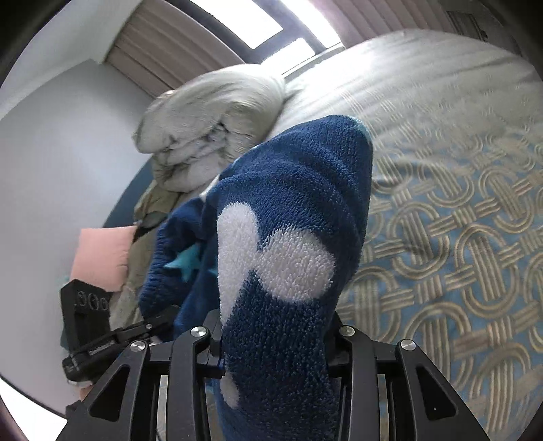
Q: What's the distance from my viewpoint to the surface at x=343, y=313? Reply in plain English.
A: Close to 192 mm.
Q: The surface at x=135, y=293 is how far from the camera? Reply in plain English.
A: That's 661 mm.
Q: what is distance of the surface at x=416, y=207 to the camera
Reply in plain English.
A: Depth: 195 mm.
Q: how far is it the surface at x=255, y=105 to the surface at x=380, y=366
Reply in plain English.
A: Roughly 714 mm in a straight line.
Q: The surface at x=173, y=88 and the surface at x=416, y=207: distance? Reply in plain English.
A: The distance is about 2297 mm.
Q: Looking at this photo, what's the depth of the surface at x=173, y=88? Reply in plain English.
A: Roughly 1546 mm.
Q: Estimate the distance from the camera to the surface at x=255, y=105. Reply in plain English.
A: Looks like 585 mm.
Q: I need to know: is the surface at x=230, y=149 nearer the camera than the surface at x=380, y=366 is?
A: No.
